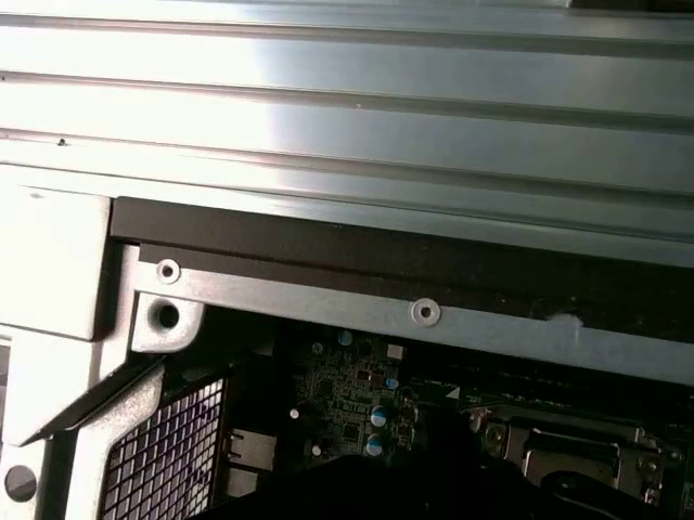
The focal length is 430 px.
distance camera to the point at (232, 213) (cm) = 8
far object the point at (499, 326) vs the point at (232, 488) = point at (232, 488)
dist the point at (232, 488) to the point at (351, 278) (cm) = 17
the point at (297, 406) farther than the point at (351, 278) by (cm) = 15
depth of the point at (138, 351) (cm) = 9
